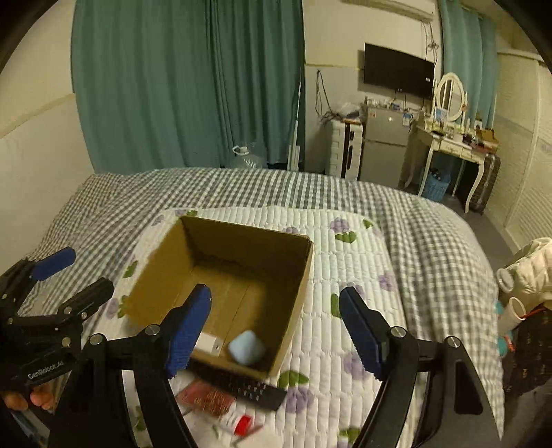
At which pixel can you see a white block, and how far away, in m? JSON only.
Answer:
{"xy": [206, 342], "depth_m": 0.254}

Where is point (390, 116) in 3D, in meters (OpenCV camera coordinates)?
(0.944, -0.946, 1.375)

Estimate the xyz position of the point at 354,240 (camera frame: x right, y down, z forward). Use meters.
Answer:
(0.157, 0.018, 0.407)

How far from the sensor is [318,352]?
267 millimetres

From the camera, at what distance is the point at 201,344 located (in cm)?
25.2

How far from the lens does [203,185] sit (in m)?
0.58

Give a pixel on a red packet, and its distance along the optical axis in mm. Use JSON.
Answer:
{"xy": [206, 398], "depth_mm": 207}

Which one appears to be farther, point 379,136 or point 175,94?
point 379,136

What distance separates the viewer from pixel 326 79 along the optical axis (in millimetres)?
1590

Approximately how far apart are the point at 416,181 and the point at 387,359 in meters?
2.31

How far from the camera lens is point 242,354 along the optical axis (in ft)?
0.87

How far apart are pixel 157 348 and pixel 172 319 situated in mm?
19

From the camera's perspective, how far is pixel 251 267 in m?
0.38

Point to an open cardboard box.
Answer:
[296,286]

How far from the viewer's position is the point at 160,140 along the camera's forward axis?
4.001 feet

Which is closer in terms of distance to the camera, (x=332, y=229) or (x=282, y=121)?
(x=332, y=229)

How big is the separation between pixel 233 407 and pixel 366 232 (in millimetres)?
410

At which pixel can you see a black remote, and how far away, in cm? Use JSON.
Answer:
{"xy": [241, 384], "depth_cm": 23.4}

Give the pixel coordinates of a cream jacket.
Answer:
(531, 272)

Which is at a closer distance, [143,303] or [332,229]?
[143,303]

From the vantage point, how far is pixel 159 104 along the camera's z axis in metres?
1.11

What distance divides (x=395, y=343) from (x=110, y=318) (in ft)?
1.43
